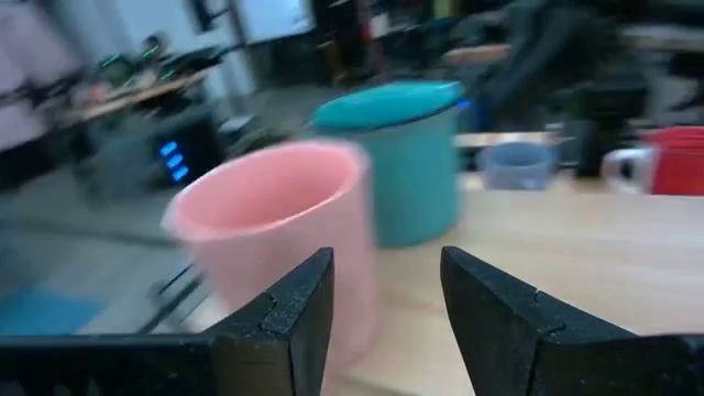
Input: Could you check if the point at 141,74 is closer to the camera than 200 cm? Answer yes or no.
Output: no
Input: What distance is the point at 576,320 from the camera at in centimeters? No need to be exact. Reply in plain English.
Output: Maybe 6 cm.
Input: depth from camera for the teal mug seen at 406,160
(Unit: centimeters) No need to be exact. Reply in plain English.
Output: Depth: 25 cm.
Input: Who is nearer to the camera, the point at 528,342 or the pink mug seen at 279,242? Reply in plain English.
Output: The point at 528,342 is closer to the camera.
